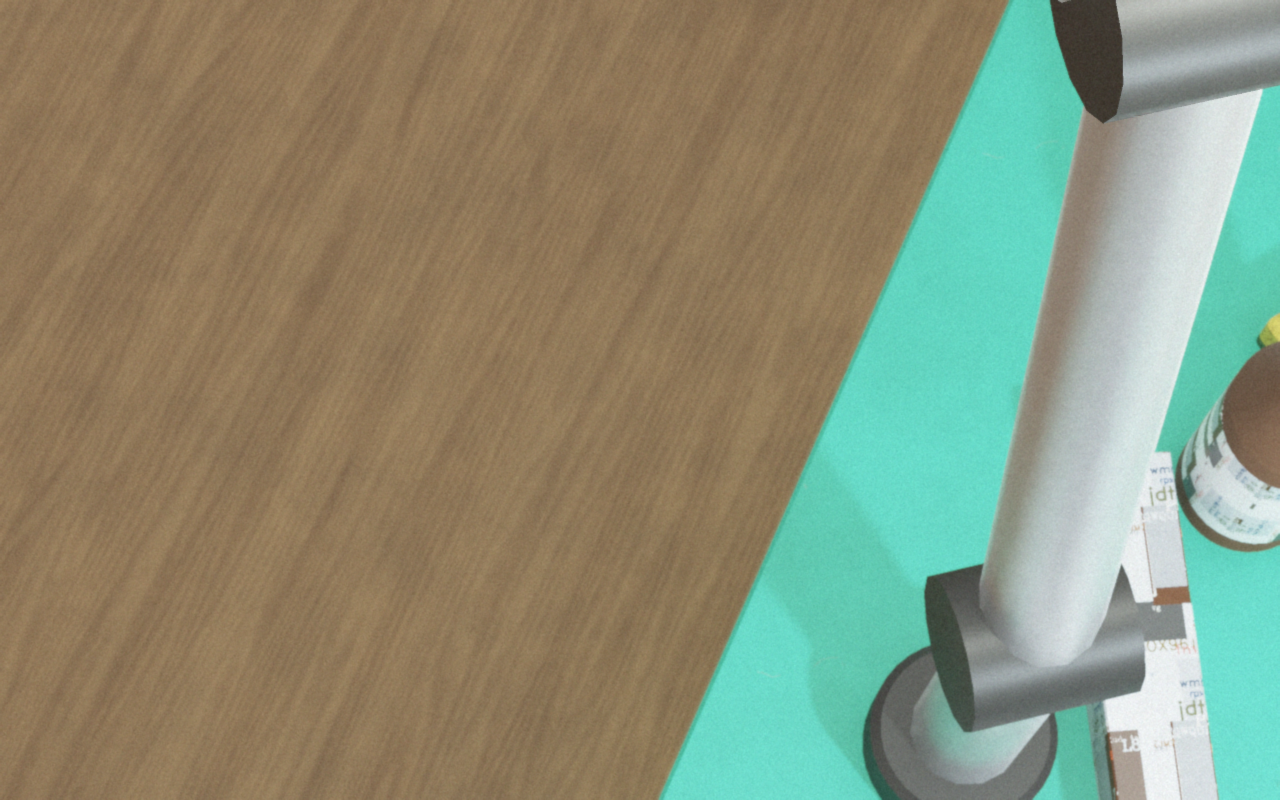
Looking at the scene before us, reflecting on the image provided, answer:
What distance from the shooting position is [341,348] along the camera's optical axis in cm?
234.1

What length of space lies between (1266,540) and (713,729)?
25.6cm

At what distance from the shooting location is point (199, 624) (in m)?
2.270

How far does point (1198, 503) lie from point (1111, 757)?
0.125 meters

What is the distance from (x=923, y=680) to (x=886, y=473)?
0.108 m

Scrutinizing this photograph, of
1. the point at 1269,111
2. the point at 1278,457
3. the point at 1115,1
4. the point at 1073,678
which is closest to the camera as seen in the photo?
the point at 1115,1

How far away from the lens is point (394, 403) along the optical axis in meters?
2.330

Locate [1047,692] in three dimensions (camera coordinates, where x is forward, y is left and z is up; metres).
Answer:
(1.184, -0.149, -0.107)

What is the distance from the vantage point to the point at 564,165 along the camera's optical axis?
2396 millimetres

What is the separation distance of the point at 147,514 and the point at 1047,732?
42.01 inches

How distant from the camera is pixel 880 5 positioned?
2.453 meters

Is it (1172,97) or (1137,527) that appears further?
(1137,527)

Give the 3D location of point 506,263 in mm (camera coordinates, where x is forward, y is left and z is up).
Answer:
(2369, 98, 100)

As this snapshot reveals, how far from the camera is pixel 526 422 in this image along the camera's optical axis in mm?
2331

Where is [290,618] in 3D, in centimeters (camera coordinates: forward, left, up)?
(227.5, 24.6, -15.4)

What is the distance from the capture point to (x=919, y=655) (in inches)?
54.02

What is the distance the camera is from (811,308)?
7.782 ft

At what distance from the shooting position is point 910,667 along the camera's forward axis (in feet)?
4.491

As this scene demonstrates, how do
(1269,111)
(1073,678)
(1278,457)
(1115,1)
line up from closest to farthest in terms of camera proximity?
(1115,1), (1073,678), (1278,457), (1269,111)

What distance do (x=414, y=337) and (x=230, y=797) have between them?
36.0 centimetres

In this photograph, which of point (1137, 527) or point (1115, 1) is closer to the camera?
point (1115, 1)

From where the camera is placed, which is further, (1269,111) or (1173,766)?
(1269,111)

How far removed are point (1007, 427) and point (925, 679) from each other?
0.448 ft
